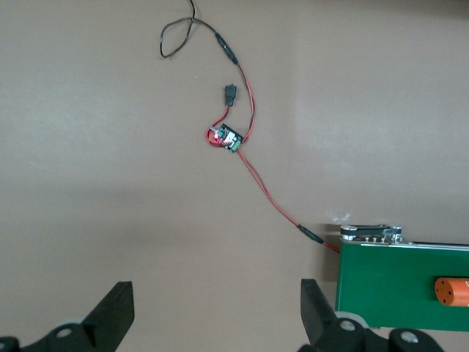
Q1. Given the gripper's current pointing direction, how far ahead of the fingertips is the small circuit board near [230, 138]? Use a full sentence.
A1. The fingertips would come level with the small circuit board after a forward move of 15 inches.

Q2. Hand frame: the small circuit board's up/down offset from the tool axis? Use a full sentence.
A2. From the hand camera's perspective, the small circuit board is offset from the gripper centerline by 4 inches up.

